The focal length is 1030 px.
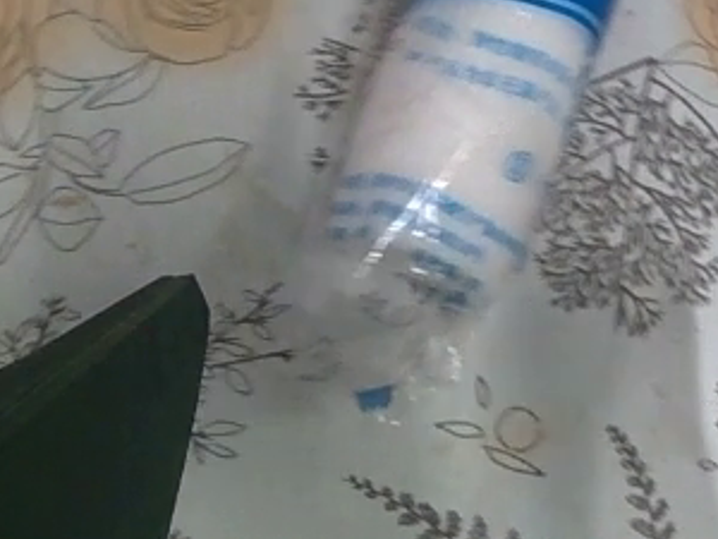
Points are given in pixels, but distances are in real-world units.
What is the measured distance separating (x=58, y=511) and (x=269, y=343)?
62 millimetres

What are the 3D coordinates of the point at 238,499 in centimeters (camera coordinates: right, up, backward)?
(-1.8, -3.5, -16.5)

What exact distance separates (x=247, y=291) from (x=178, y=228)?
1.5 cm

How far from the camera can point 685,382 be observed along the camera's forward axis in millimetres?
171

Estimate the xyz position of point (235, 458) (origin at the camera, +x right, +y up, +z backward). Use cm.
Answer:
(-1.8, -2.9, -16.5)

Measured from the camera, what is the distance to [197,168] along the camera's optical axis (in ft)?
0.550

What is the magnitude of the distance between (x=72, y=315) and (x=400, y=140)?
5.9 centimetres

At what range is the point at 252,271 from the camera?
0.549ft

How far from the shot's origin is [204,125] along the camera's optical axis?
0.552 feet

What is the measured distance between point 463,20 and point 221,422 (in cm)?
7.2

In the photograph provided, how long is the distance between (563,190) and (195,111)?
6.2 cm

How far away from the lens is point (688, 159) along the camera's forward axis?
173 mm

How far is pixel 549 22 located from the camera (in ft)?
0.456

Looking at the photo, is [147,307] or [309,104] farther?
[309,104]

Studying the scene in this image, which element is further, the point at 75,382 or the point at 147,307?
the point at 147,307

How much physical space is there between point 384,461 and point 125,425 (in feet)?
0.172

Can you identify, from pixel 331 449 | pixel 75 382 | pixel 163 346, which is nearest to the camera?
pixel 75 382

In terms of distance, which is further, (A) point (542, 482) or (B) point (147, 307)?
(A) point (542, 482)

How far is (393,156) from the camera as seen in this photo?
0.464 feet

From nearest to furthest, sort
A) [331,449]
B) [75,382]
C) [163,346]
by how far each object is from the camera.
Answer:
1. [75,382]
2. [163,346]
3. [331,449]

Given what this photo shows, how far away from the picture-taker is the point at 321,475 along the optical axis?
0.166 m

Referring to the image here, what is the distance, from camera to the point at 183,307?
0.491 ft

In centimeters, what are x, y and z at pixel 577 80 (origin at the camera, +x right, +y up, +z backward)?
(3.1, 2.7, -14.4)
